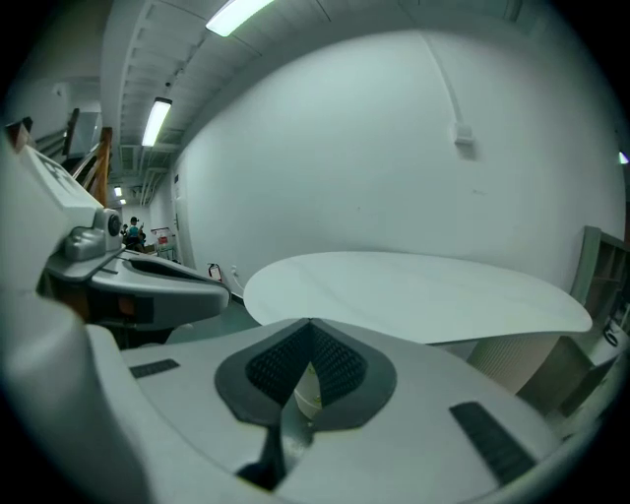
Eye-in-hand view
**Question:** how far between the surface at (363, 293) and the surface at (206, 305)
Give it in inches. A rough figure will do.
**Answer:** They're about 13 inches apart.

**Question:** How far is it from the surface at (225, 255) over to the surface at (242, 198)? Give it in inches. A rough figure will do.
**Answer:** 27 inches or so.

**Question:** What's the z-distance of the surface at (196, 249) from the camera? Give it in inches. A rough figure will do.
**Answer:** It's about 77 inches away.

**Question:** Work out which of the surface at (206, 305) and the surface at (225, 255) is closer to the camera.
**Answer:** The closer one is the surface at (206, 305).

**Question:** I need to know which of the surface at (263, 318) and the surface at (363, 293) is farther from the camera.
**Answer:** The surface at (363, 293) is the farther one.

**Question:** What's the camera depth reading for the surface at (251, 164)? Give it in inches. A rough figure will do.
**Answer:** I'd say 41 inches.

